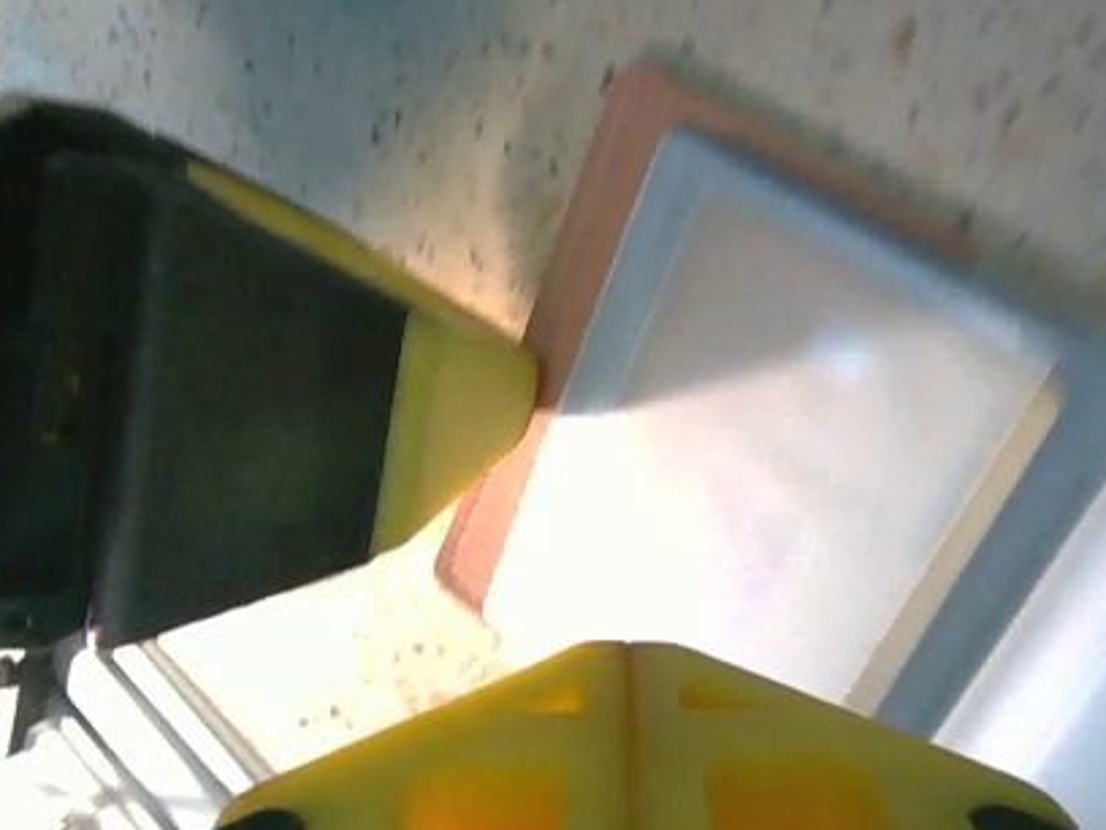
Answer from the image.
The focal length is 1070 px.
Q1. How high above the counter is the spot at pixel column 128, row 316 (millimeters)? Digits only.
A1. 72

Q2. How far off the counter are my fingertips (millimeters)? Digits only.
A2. 69

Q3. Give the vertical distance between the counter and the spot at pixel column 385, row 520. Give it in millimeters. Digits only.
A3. 45

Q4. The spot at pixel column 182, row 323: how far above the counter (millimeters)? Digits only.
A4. 68

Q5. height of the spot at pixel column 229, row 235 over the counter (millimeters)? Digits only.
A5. 63

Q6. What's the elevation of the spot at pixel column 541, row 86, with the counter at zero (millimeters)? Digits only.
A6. 0

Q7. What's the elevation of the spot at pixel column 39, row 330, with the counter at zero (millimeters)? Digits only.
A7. 79

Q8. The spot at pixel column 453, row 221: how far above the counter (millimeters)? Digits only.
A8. 0

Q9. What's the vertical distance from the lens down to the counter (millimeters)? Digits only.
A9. 140

